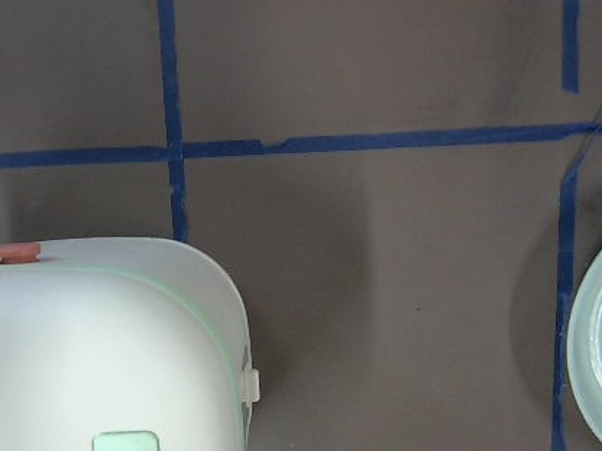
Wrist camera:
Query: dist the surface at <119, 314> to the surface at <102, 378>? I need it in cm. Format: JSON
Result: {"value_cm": 2.5}
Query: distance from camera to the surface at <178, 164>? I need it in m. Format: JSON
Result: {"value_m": 0.431}
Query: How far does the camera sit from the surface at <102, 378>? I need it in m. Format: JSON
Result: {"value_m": 0.253}
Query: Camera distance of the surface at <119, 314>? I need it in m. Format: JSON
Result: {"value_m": 0.259}
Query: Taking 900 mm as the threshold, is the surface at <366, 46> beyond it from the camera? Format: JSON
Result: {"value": false}
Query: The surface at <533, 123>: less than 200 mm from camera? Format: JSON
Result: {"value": false}
